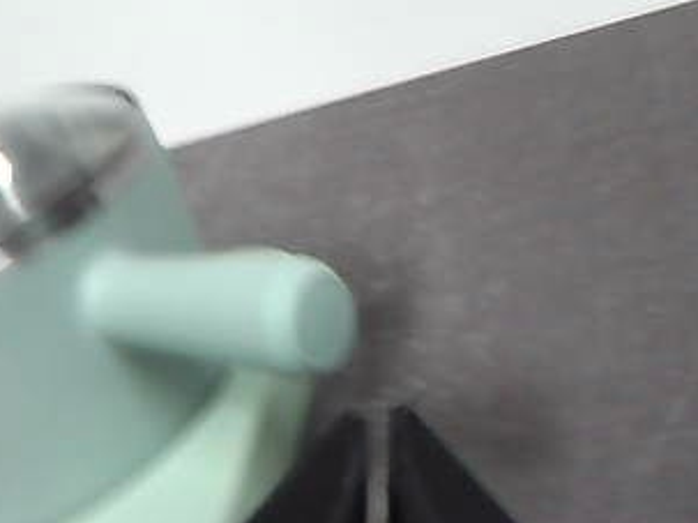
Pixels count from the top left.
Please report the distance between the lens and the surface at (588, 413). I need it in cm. 38 cm
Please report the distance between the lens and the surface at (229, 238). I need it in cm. 62 cm
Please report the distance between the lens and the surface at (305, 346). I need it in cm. 27 cm
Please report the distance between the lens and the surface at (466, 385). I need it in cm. 41 cm
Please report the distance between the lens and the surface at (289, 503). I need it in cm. 10 cm
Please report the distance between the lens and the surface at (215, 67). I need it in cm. 77 cm
